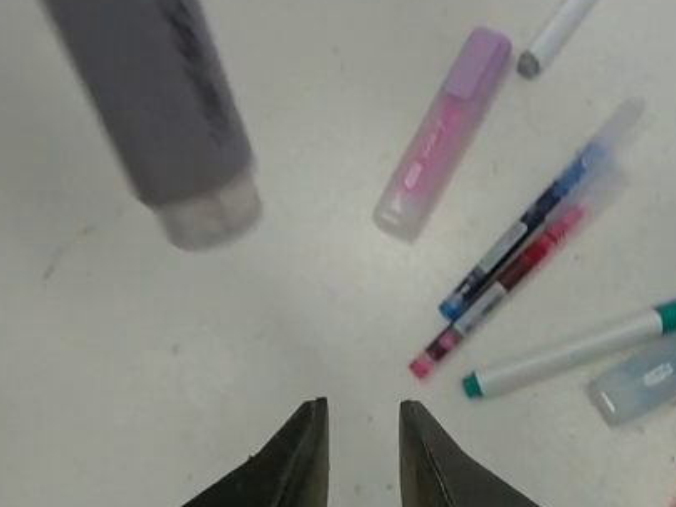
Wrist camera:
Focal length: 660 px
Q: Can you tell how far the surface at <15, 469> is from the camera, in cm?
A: 35.4 cm
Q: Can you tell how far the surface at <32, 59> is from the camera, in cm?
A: 44.0 cm
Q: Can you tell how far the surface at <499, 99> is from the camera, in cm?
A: 34.7 cm
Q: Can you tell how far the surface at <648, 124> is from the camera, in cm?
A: 32.3 cm
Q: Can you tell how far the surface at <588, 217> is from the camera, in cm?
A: 31.6 cm
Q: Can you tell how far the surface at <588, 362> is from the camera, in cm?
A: 29.6 cm
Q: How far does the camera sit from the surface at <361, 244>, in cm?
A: 34.1 cm
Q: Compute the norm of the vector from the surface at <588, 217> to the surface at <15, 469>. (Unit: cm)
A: 32.9 cm
